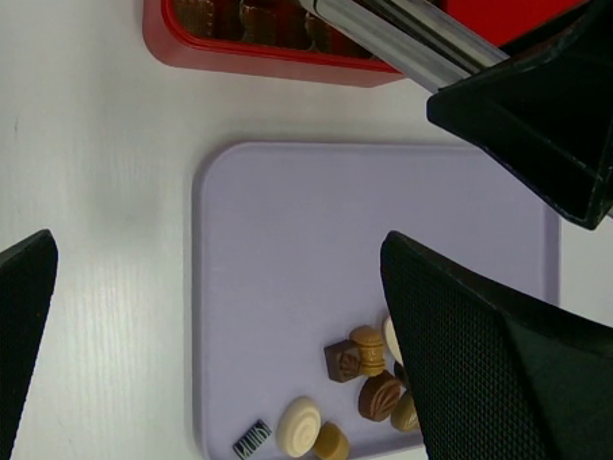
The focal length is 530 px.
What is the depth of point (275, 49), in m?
0.296
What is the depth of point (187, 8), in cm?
32.9
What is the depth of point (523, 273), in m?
0.430
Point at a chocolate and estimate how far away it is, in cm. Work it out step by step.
Position in the image: (380, 393)
Endpoints: (368, 419), (390, 374)
Span in the image = √((390 - 368)² + (419 - 374)²) = 50 px
True span ≈ 3.4 cm
Distance = focal length × true span / span in the image = 530 × 3.4 / 50 = 36.0 cm
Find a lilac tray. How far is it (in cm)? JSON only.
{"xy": [292, 219], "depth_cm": 36.0}
